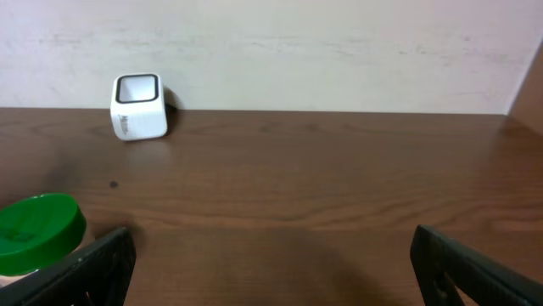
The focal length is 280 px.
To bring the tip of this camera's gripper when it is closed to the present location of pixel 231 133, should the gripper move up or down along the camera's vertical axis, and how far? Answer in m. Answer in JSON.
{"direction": "up", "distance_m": 0.069}

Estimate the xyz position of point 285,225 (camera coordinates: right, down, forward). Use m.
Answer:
(0.019, 0.086, 0.321)

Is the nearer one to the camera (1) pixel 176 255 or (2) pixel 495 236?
(1) pixel 176 255

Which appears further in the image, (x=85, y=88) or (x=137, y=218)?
(x=85, y=88)

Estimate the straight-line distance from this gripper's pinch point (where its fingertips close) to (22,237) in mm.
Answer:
208

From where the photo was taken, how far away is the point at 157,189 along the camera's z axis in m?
0.375

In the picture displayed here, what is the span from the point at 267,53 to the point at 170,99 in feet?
0.770

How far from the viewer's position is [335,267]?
0.274 m

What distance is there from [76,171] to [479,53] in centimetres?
76.2

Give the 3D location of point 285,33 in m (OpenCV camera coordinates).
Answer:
(0.032, -0.229, 0.534)

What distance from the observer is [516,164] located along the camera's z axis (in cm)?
44.3

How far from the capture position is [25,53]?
1.814 ft

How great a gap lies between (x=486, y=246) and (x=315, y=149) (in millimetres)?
259

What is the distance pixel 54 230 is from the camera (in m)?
0.203

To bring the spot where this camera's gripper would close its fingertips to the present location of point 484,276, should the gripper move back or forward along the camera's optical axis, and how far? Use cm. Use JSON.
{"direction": "back", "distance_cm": 3.0}

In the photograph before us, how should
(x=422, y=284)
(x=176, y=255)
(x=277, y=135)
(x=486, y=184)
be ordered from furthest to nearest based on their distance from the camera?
(x=277, y=135)
(x=486, y=184)
(x=176, y=255)
(x=422, y=284)

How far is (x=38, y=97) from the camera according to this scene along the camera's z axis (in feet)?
1.971

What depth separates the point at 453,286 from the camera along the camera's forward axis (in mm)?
81

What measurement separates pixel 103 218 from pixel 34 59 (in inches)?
17.85

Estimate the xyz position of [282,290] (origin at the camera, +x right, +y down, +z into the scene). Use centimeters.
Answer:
(1.2, 12.7, 25.2)

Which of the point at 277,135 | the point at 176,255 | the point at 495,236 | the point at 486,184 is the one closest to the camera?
the point at 176,255

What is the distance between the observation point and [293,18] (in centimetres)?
52.0

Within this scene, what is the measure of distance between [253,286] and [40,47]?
62.7 cm

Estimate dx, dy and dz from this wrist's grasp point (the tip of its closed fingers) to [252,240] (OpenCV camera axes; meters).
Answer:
(-0.018, 0.062, 0.206)

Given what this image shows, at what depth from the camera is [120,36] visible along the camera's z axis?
53.6 centimetres

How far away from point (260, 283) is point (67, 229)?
167 millimetres

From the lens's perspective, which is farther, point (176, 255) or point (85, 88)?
point (85, 88)
